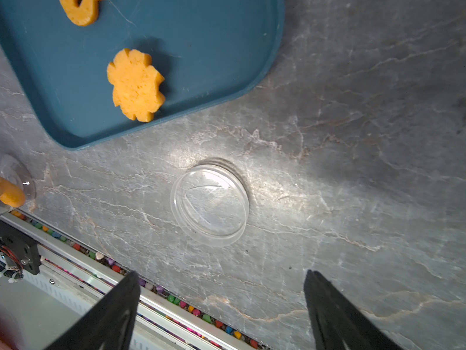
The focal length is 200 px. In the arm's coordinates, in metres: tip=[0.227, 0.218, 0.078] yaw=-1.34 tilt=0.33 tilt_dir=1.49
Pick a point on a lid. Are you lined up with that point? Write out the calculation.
Lid: pixel (209, 196)
Going straight down, the gripper lands at: (250, 210)
Gap right in the image ≈ -0.035 m
Gap up in the image ≈ 0.004 m
Image right, in the arm's axes = (cos(yaw), sin(yaw)) = (cos(-1.34), sin(-1.34)) = (0.229, -0.973)
Image up, in the arm's axes = (-sin(yaw), cos(yaw)) = (0.973, 0.229)
Move = gap right × image right + gap up × image up = -0.035 × (0.229, -0.973) + 0.004 × (0.973, 0.229) = (-0.004, 0.035) m
Goal = tip + move = (0.227, 0.218) + (-0.004, 0.035) = (0.223, 0.253) m
Distance to move = √((-0.004)² + 0.035²) = 0.035 m
Lined up (within 0.02 m)? 0.035 ≥ 0.02, so no
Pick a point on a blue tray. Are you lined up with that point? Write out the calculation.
Blue tray: pixel (211, 43)
Going straight down, the gripper lands at: (250, 210)
Gap right in the image ≈ -0.028 m
Gap up in the image ≈ 0.106 m
Image right, in the arm's axes = (cos(yaw), sin(yaw)) = (cos(-1.34), sin(-1.34)) = (0.229, -0.973)
Image up, in the arm's axes = (-sin(yaw), cos(yaw)) = (0.973, 0.229)
Move = gap right × image right + gap up × image up = -0.028 × (0.229, -0.973) + 0.106 × (0.973, 0.229) = (0.097, 0.052) m
Goal = tip + move = (0.227, 0.218) + (0.097, 0.052) = (0.324, 0.270) m
Distance to move = √(0.097² + 0.052²) = 0.110 m
Lined up (within 0.02 m)? 0.110 ≥ 0.02, so no
